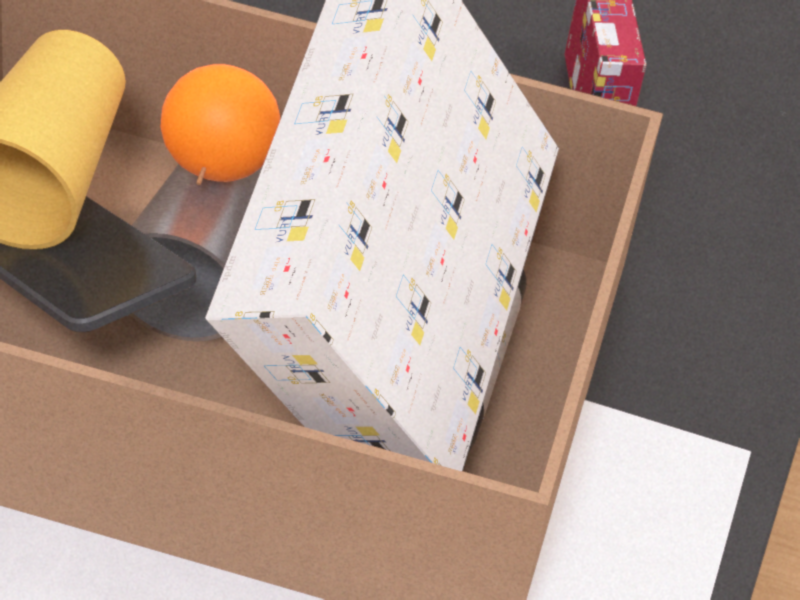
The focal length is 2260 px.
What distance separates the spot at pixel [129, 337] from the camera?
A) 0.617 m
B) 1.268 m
B
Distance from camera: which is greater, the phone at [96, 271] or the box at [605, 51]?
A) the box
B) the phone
A
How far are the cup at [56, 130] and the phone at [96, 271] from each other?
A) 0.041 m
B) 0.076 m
B
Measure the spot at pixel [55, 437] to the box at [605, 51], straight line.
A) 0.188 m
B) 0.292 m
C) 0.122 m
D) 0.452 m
D
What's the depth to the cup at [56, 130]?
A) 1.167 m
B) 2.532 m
A
